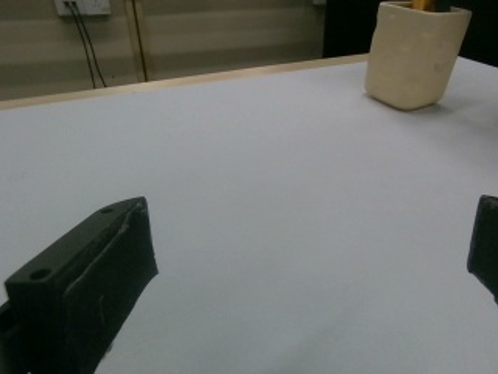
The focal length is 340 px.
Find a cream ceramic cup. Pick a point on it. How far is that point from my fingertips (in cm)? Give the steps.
Where the fingertips would meet: pixel (306, 209), depth: about 11.4 cm
Cream ceramic cup: pixel (417, 35), depth: about 35.7 cm
Ahead = object depth - fingertip depth = 35.7 - 11.4 = 24.3 cm
Right of the fingertips: about 14.0 cm
Down from the fingertips: about -16.9 cm
Straight-line distance = sqrt(ahead^2 + right^2 + down^2) = sqrt(24.3^2 + 14.0^2 + (-16.9)^2) = 32.7 cm
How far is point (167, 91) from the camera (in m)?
0.423
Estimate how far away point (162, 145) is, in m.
0.311
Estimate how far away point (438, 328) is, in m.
0.175
